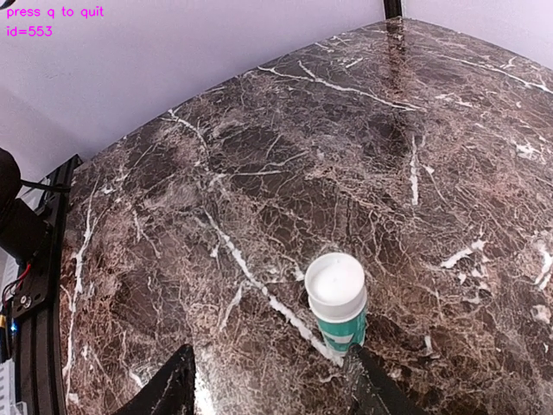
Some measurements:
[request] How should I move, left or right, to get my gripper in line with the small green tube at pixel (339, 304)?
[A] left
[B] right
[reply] [B]
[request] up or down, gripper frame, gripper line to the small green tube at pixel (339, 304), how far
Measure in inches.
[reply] Up 0.6 inches
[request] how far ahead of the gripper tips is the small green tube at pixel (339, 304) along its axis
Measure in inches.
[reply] 0.5 inches
